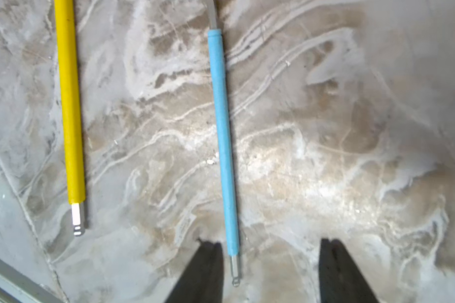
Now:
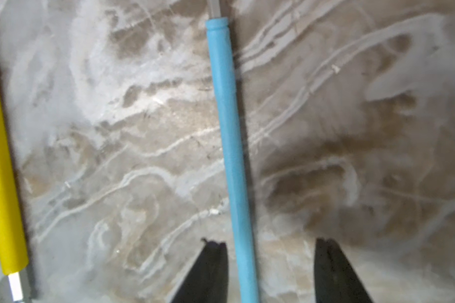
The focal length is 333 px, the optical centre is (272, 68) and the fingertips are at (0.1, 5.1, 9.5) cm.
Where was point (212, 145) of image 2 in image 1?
[209, 114]
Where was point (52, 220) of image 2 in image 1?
[103, 168]
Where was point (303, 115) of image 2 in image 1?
[267, 94]
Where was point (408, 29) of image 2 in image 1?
[331, 37]
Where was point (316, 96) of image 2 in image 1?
[275, 81]
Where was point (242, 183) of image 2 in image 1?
[228, 140]
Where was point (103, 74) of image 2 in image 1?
[143, 66]
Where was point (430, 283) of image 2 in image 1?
[353, 216]
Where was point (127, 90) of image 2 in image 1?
[158, 76]
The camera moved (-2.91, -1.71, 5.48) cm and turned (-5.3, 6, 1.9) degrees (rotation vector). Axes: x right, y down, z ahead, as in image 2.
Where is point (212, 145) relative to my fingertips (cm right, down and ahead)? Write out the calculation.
In image 1: (209, 114)
Lens distortion: small
Without the rotation = (209, 114) rotated by (5.3, -6, -1.9) degrees = (174, 86)
Shift in y = 86 - 145 = -59 px
Pixels from centre = 86 - 68 = 18 px
Depth = (focal length * move down - pixels from centre * move ahead) / shift = (333 * (-1.71) - 18 * 5.48) / (-59) = (-569.43 - 98.64) / (-59) = -668.07 / (-59) = 11.3 cm
Right of the camera: about -2.1 cm
Down from the camera: about 2.4 cm
From the fingertips = (right, down, depth) - fingertips = (-2.1, 2.4, 11.3) - (0.1, 5.1, 9.5) = (-2.2, -2.7, 1.8) cm
Is that point where the fingertips would close? no
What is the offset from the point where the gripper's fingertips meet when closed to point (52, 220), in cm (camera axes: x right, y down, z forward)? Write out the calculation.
In image 1: (103, 168)
Lens distortion: small
Without the rotation = (103, 168) rotated by (5.3, -6, -1.9) degrees = (65, 146)
Shift in y = 146 - 220 = -74 px
Pixels from centre = 146 - 68 = 78 px
Depth = (focal length * move down - pixels from centre * move ahead) / shift = (333 * (-1.71) - 78 * 5.48) / (-74) = (-569.43 - 427.44) / (-74) = -996.87 / (-74) = 13.5 cm
Right of the camera: about -8.9 cm
Down from the camera: about 5.8 cm
From the fingertips = (right, down, depth) - fingertips = (-8.9, 5.8, 13.5) - (0.1, 5.1, 9.5) = (-9.0, 0.7, 4.0) cm
Is that point where the fingertips would close? no
